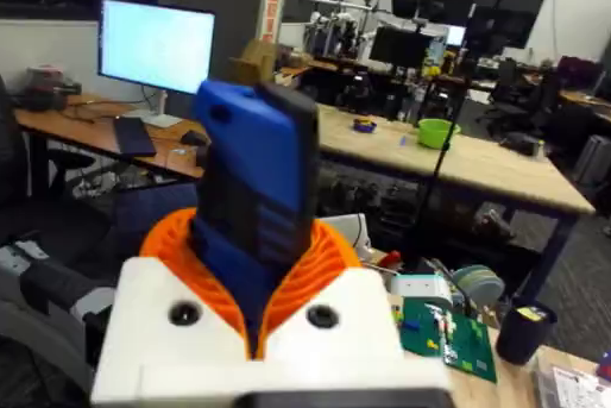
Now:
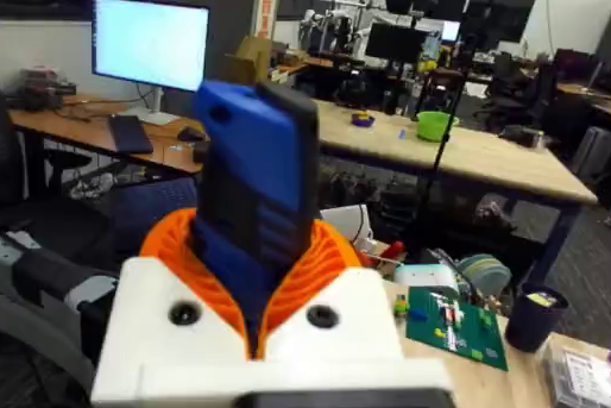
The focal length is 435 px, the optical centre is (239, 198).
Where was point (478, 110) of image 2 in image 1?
[481, 115]
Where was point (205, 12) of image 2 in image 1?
[211, 17]
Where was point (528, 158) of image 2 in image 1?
[527, 167]
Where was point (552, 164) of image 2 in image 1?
[551, 173]
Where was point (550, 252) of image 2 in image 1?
[547, 262]
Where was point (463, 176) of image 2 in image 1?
[462, 184]
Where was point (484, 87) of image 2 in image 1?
[487, 94]
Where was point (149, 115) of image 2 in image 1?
[152, 118]
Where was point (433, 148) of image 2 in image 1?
[433, 155]
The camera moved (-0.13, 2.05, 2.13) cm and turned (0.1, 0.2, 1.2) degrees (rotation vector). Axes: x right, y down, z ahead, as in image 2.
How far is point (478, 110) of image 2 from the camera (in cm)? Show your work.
Match in image 1: (481, 115)
Lens distortion: small
Without the rotation = (481, 115) rotated by (-0.1, -0.2, -1.2) degrees = (477, 111)
Shift in x = 477 - 478 = -1 px, too small to triangulate
Depth by eye: about 585.8 cm
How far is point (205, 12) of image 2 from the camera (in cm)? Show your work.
Match in image 1: (211, 17)
Lens distortion: small
Without the rotation = (211, 17) rotated by (-0.1, -0.2, -1.2) degrees = (206, 18)
Shift in y = 18 - 12 = 6 px, too small to triangulate
Depth by eye: about 178.2 cm
